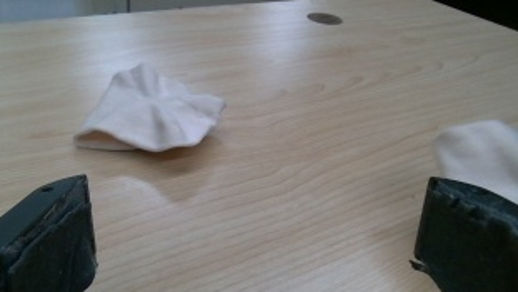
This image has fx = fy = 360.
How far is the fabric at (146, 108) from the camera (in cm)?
26.5
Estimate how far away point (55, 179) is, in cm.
22.5
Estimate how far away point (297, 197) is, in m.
0.227
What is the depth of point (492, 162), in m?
0.176
